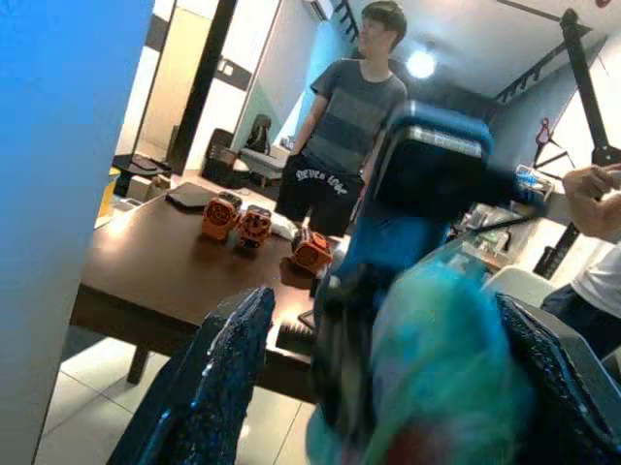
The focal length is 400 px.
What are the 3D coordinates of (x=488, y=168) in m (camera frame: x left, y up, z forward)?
(-0.071, 0.026, 0.164)

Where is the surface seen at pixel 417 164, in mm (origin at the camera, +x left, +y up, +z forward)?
(-42, 28, 165)

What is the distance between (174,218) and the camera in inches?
32.22

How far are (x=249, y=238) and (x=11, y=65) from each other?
58.0cm

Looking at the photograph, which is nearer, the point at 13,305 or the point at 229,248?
the point at 13,305

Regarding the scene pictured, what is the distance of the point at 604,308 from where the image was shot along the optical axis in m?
0.98

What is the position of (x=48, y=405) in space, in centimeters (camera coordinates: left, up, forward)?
(28.8, -18.7, 41.7)

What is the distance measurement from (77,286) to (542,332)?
413 mm

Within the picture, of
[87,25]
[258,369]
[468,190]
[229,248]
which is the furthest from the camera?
[229,248]

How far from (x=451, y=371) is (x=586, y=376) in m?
0.02

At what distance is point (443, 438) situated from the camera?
0.08 metres

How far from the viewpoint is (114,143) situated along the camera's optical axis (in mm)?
357

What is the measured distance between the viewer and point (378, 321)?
0.10 metres

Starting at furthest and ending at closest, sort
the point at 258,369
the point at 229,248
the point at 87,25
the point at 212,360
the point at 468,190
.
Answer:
the point at 229,248
the point at 87,25
the point at 468,190
the point at 258,369
the point at 212,360

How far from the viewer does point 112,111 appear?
1.117ft

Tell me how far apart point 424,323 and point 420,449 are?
0.03m

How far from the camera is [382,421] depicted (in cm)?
8.4

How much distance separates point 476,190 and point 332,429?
0.367ft

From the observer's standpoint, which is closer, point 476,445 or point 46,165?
point 476,445

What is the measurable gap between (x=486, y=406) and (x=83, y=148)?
352mm

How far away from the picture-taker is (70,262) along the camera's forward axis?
0.36 metres

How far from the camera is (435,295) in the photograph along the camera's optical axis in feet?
0.29

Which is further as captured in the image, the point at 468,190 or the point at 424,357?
the point at 468,190
